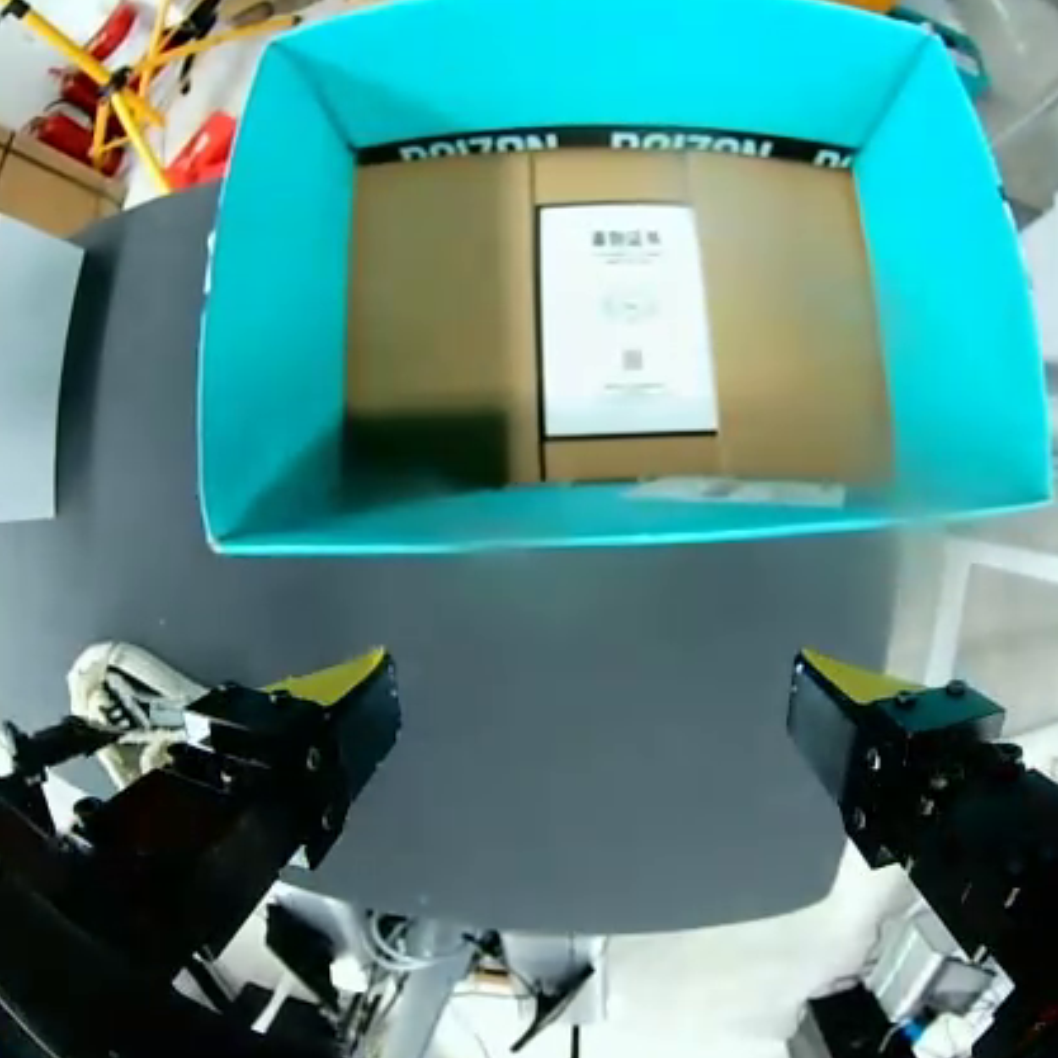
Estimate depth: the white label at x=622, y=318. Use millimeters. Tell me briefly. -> The distance from the camera to the white label at x=622, y=318 is 347 millimeters.
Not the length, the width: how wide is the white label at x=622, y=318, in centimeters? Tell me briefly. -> The span of the white label at x=622, y=318 from edge to edge is 11.0 centimeters.
